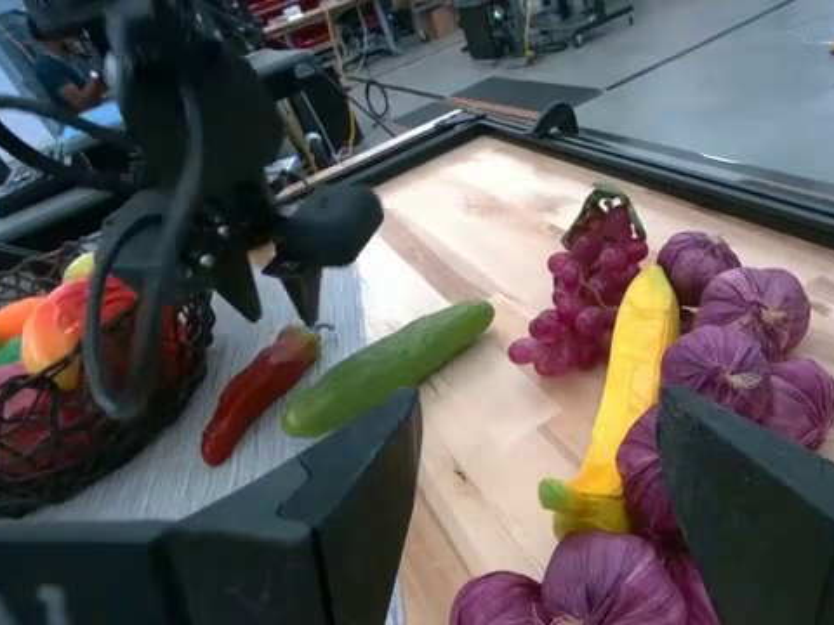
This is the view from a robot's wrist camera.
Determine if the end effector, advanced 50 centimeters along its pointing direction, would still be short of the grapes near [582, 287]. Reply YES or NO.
NO
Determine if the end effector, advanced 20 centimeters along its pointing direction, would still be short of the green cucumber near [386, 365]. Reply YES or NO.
YES
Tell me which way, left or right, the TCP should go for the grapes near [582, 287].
right
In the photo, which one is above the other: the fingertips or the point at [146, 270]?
the point at [146, 270]
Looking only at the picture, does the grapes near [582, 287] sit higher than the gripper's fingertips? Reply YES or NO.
YES
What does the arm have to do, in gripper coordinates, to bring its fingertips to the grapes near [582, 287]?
right by 5.0 centimeters, then down by 5.5 centimeters, then forward by 25.1 centimeters
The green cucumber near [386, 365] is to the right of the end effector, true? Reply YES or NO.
NO
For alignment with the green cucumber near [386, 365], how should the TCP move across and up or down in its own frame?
left by 8.0 centimeters, then down by 11.0 centimeters
